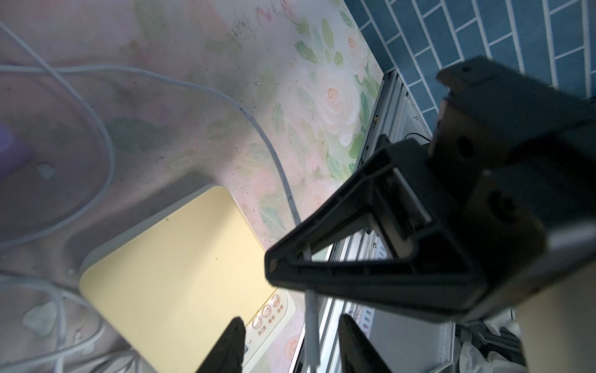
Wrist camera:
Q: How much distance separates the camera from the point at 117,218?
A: 6.9 in
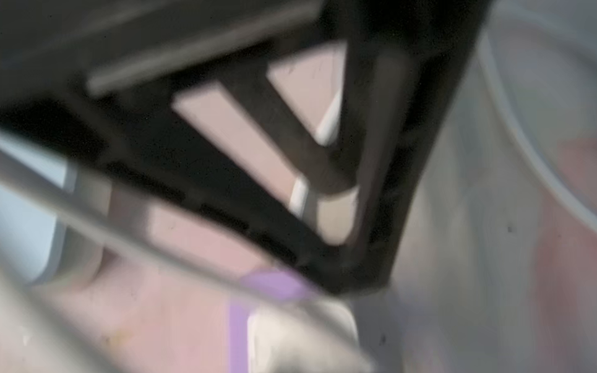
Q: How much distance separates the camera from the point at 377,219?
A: 3.1 in
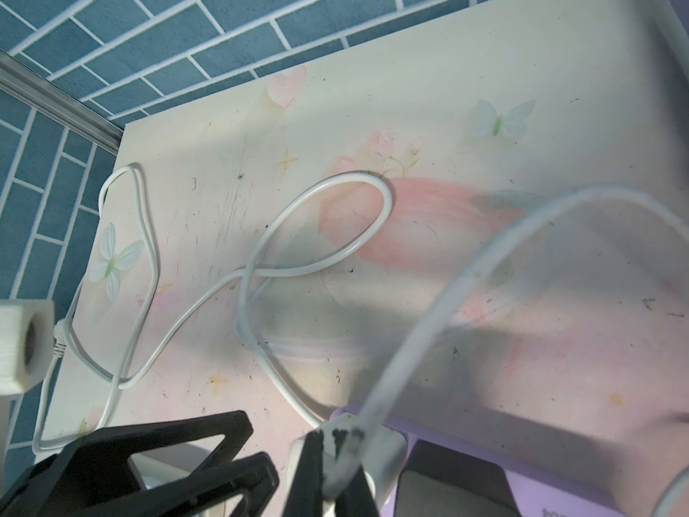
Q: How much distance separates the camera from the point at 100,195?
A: 17.6 in
